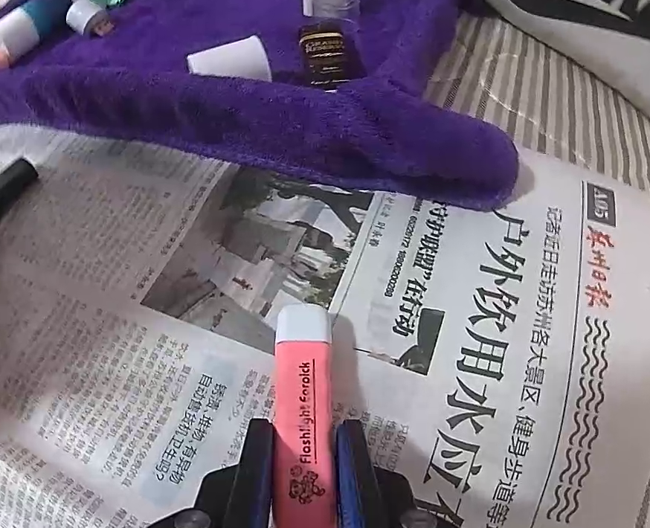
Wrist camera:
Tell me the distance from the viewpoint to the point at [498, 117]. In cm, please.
Estimated at 20.5 cm.
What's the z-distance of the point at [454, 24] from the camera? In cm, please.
Roughly 23.5 cm.
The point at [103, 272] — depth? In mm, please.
Maybe 155 mm.
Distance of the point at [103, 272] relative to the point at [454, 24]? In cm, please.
Best guess: 22.7 cm.
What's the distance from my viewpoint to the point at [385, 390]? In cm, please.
12.9 cm or so.
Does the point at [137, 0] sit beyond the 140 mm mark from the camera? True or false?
true
